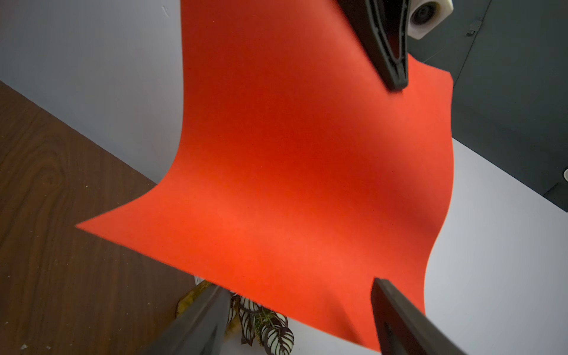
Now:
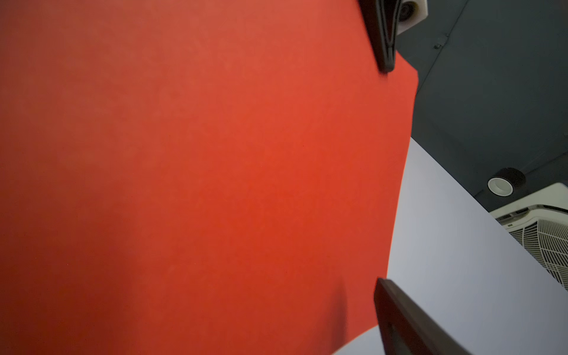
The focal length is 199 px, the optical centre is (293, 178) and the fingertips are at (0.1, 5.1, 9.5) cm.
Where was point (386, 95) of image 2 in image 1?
[405, 112]
